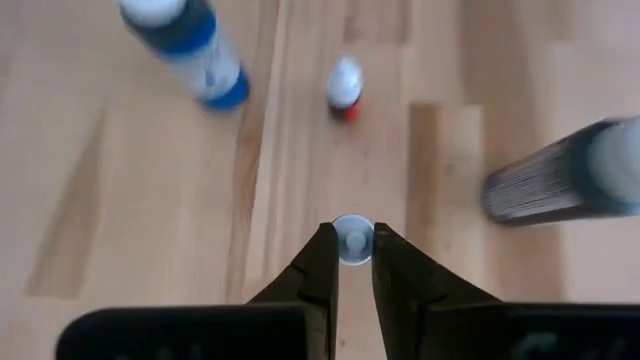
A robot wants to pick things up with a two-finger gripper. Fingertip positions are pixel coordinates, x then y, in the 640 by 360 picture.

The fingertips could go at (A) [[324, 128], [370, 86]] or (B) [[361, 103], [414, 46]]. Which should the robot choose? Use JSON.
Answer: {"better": "A", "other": "finger_hits_object"}

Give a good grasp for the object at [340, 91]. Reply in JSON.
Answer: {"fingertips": [[310, 102], [377, 103]]}

